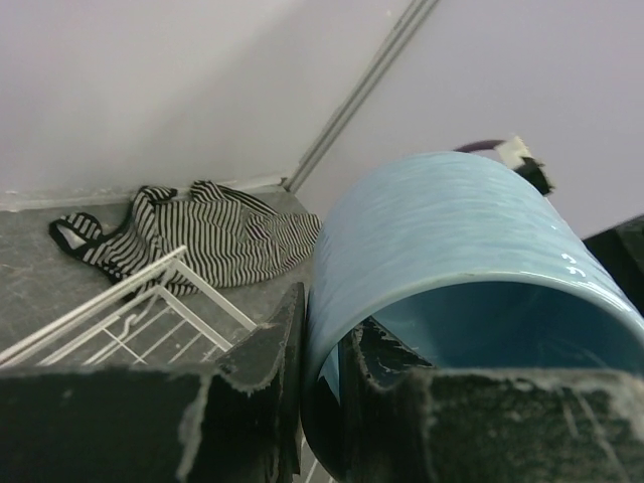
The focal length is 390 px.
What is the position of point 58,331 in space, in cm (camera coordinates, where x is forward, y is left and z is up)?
(32.3, 22.4, -7.6)

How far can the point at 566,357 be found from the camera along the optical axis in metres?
0.128

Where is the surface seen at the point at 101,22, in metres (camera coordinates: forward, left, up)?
(0.417, 0.244, 0.234)

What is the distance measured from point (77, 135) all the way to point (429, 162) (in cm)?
51.6

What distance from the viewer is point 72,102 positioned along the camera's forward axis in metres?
0.459

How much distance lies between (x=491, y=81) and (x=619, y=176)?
28.5 centimetres

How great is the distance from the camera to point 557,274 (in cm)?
8.5

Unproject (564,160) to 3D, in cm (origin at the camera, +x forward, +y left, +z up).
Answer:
(71.1, -43.1, 14.7)

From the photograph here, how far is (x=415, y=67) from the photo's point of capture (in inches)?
32.43

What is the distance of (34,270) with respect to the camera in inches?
18.51

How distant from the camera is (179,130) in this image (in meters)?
0.605

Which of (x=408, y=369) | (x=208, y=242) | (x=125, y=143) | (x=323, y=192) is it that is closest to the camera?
(x=408, y=369)

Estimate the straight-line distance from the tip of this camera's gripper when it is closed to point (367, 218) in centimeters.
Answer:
4.3

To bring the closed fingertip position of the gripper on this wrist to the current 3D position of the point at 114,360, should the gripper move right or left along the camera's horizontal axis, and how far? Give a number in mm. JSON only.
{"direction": "left", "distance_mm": 246}

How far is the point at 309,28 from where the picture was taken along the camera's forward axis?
630mm

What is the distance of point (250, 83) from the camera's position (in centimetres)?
63.3

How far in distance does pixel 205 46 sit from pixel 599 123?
25.77 inches

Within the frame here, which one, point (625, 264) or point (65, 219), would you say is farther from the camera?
point (65, 219)

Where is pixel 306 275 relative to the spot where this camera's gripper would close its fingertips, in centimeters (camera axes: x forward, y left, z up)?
(64.4, 4.2, -5.0)

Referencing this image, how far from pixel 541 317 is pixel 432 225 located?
7.1 cm

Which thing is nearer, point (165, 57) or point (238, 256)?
point (165, 57)

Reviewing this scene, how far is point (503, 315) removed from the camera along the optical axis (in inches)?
5.98

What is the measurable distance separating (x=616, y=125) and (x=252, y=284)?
0.680 m

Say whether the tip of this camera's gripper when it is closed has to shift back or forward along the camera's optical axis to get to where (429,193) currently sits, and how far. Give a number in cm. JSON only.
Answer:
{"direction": "back", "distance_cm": 3.4}

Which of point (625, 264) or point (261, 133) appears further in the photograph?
point (261, 133)

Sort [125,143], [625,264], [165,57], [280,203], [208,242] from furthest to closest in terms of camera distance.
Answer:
[280,203], [208,242], [125,143], [165,57], [625,264]

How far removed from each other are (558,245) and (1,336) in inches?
20.16
